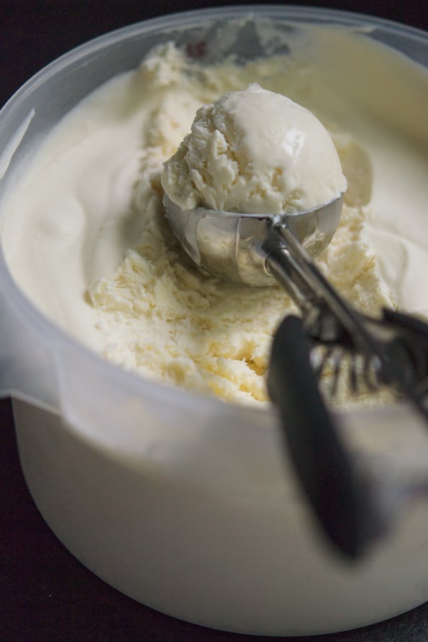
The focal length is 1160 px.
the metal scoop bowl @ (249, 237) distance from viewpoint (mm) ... 355
